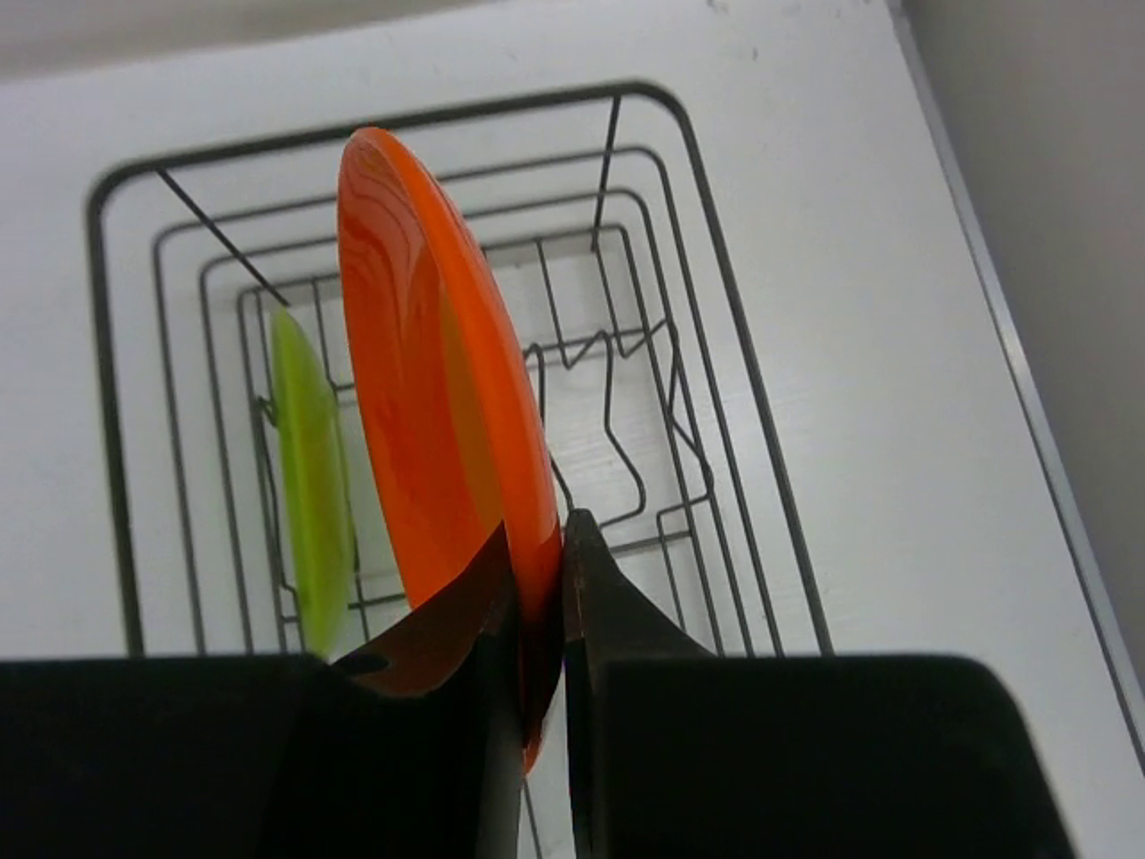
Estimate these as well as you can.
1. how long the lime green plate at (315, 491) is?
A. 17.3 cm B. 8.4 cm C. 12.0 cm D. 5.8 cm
C
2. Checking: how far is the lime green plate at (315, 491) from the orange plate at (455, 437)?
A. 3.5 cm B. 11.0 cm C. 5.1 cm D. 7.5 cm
D
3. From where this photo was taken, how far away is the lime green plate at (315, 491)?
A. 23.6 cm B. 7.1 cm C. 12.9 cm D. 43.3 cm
A
